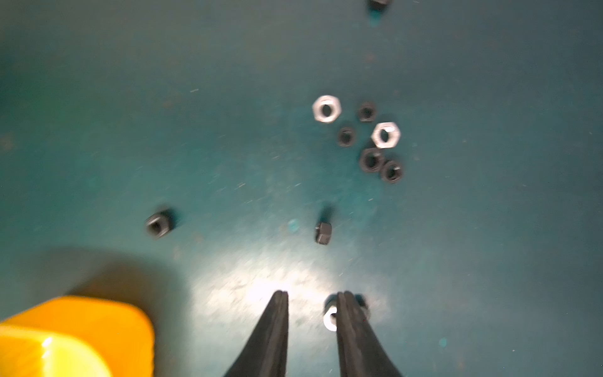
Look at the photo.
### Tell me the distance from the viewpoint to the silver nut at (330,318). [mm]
I'd estimate 238 mm.

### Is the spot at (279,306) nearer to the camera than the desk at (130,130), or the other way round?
Looks like the spot at (279,306).

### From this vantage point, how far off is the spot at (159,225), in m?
The camera is 0.244 m from the spot at (159,225).

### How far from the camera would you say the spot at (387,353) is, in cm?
It's about 24.3 cm away.

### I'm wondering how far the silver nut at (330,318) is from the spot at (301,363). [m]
Somewhere around 0.065 m.

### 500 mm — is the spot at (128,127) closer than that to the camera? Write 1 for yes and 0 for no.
1

